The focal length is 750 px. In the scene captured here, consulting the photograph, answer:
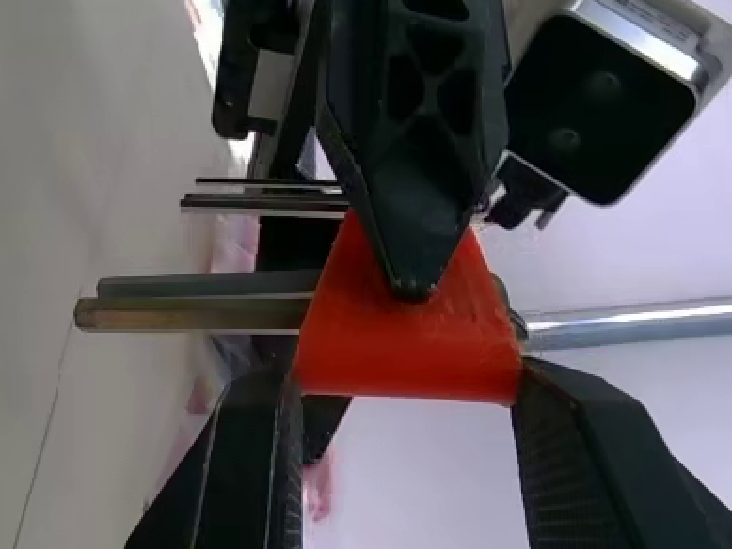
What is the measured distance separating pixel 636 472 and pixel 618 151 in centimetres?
12.1

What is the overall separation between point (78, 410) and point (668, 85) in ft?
1.036

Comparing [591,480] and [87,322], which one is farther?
[87,322]

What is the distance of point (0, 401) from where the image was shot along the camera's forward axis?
0.299 m

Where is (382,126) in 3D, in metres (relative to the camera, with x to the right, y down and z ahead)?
(0.002, -0.020, 0.103)

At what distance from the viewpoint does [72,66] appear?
43.3 cm

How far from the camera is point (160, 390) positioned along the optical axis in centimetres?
49.4

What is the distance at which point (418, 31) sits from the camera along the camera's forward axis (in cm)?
10.5

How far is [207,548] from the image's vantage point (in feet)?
0.202

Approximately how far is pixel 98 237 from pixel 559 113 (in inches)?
12.96

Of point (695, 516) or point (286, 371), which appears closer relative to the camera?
point (695, 516)

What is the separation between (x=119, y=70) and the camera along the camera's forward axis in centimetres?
51.2

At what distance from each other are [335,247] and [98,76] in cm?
41.8

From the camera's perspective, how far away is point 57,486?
1.105 feet

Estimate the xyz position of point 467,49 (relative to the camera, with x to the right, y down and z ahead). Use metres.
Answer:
(0.013, -0.030, 0.104)

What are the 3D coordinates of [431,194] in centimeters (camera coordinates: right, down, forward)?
(0.9, -1.1, 10.5)

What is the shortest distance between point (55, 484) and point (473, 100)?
308 millimetres

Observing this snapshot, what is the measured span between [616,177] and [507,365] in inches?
3.95

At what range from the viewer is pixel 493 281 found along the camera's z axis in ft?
0.340

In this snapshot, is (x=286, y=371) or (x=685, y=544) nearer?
(x=685, y=544)

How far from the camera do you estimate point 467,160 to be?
0.103m
